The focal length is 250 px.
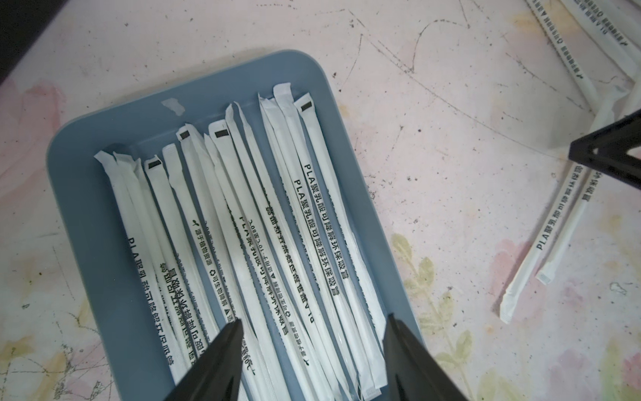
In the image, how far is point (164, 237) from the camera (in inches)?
7.38

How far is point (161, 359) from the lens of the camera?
18.3 cm

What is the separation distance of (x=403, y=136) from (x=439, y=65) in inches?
2.82

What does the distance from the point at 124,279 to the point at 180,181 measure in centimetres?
7.4

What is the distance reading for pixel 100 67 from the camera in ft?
0.646

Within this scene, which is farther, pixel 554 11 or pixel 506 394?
pixel 554 11

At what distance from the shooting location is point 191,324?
185 mm

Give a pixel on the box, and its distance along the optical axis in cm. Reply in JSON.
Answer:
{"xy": [76, 207], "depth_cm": 15.9}

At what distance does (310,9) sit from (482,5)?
164 millimetres

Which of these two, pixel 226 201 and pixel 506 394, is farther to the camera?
pixel 506 394

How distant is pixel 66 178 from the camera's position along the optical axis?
159 mm

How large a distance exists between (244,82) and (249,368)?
198mm

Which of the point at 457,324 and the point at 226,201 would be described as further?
the point at 457,324

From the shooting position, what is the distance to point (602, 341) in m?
0.231

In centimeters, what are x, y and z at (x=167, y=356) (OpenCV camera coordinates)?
(-11.0, 10.5, 18.1)

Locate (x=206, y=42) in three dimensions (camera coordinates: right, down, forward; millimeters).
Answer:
(-96, -125, 208)

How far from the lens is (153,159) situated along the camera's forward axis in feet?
0.630

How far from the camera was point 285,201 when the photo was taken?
0.664ft
